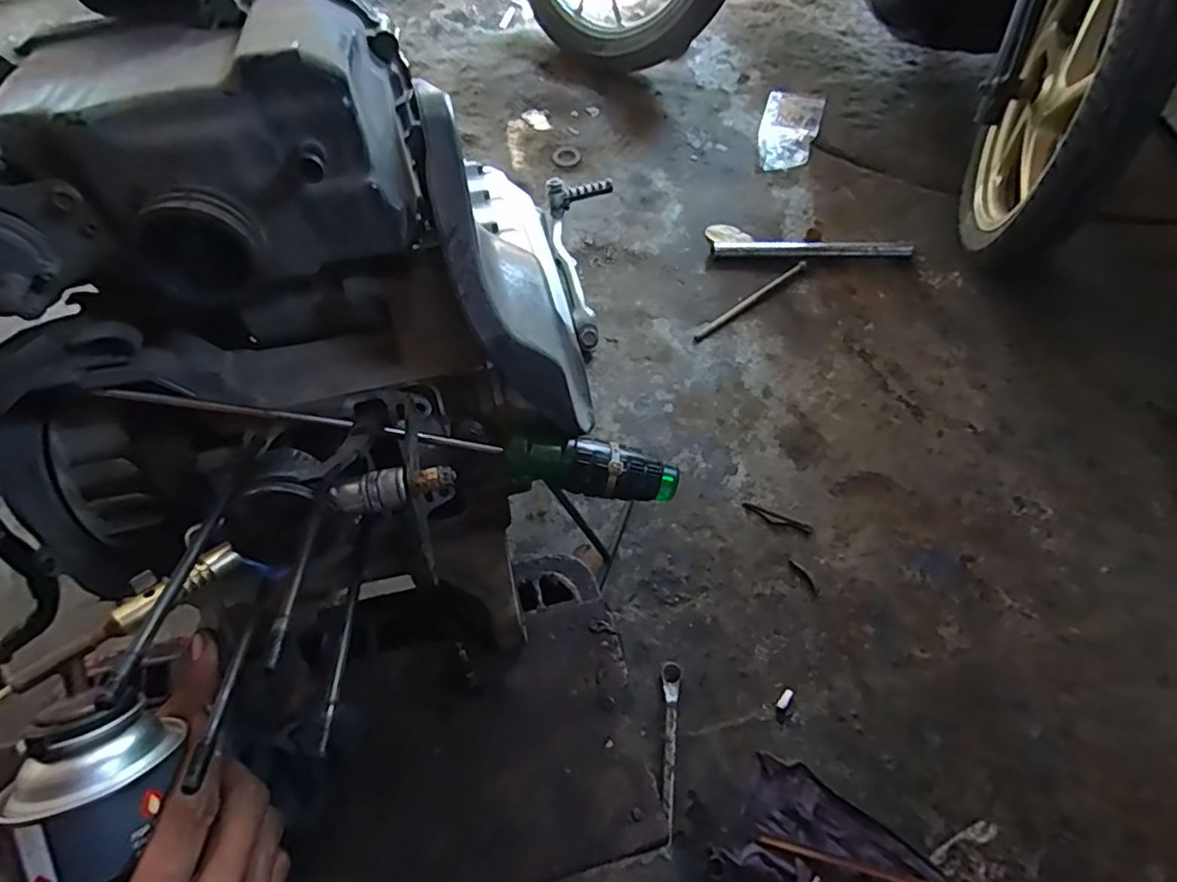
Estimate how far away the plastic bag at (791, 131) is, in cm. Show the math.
Edge pixels: (779, 90), (779, 171)
True size ≈ 15.9 cm
Apparent size = 171 - 90 = 81 px
Focal length ≈ 590 px
Depth = focal length * true size / apparent size = 590 * 15.9 / 81 = 115.8 cm
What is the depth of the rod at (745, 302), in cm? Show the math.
Edge pixels: (693, 339), (806, 263)
True size ≈ 22.3 cm
Apparent size = sqrt((806 - 693)^2 + (339 - 263)^2) = 136 px
Depth = focal length * true size / apparent size = 590 * 22.3 / 136 = 96.7 cm
